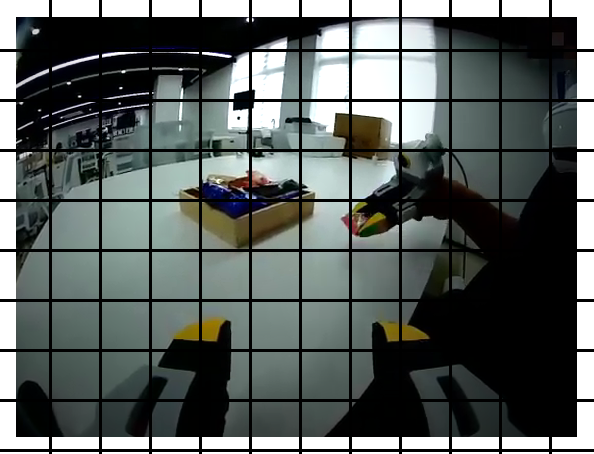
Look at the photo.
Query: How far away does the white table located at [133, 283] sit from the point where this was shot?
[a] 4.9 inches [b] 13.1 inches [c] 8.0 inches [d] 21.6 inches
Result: c
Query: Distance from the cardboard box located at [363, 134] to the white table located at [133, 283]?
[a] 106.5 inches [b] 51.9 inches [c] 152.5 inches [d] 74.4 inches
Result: d
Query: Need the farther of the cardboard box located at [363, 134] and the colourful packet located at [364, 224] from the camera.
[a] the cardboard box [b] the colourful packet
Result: a
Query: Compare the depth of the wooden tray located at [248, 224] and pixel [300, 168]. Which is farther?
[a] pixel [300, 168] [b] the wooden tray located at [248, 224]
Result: a
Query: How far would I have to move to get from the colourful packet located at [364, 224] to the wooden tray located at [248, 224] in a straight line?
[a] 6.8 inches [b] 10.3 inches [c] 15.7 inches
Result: a
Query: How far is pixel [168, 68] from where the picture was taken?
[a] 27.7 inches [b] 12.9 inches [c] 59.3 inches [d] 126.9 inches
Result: d
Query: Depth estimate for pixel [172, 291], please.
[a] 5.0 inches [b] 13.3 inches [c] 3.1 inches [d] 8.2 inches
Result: d
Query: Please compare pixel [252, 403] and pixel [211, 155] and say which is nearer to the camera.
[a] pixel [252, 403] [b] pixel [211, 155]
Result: a
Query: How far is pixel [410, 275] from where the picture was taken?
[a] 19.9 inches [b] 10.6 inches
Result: b
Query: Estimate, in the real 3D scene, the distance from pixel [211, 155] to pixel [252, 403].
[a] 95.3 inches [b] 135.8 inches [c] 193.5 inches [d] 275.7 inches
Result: b
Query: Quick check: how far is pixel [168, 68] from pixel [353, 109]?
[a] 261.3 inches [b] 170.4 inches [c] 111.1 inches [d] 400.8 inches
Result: b
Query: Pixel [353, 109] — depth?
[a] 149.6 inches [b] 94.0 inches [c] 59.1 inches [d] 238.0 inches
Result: b
